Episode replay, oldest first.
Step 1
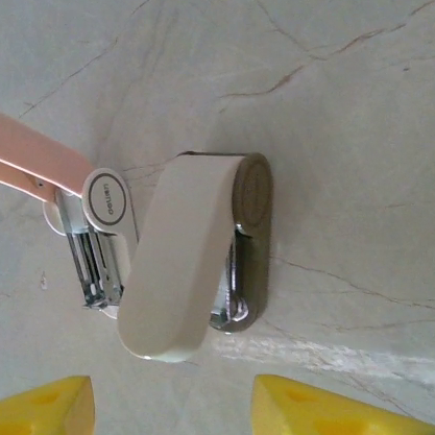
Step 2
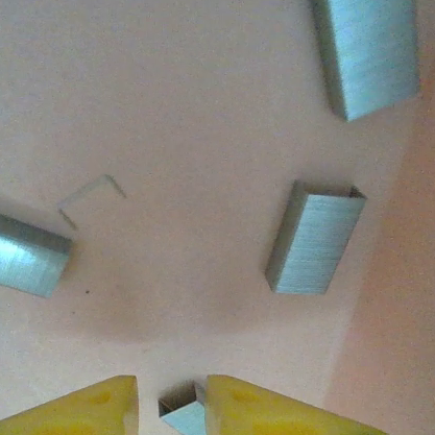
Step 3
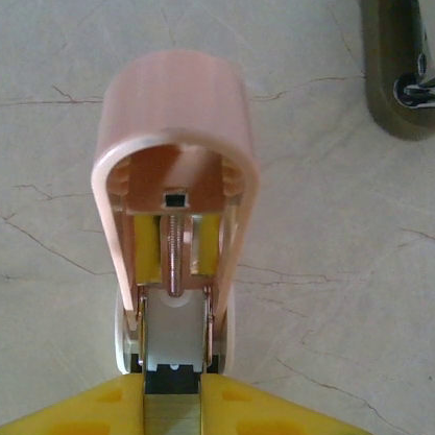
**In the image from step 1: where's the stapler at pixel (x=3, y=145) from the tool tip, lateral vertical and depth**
Left by 5.4 cm, up by 4.3 cm, forward by 6.3 cm

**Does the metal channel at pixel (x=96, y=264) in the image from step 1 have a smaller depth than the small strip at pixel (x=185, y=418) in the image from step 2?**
No

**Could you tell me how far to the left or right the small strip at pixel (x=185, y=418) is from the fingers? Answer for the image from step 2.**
Right by 0.4 cm

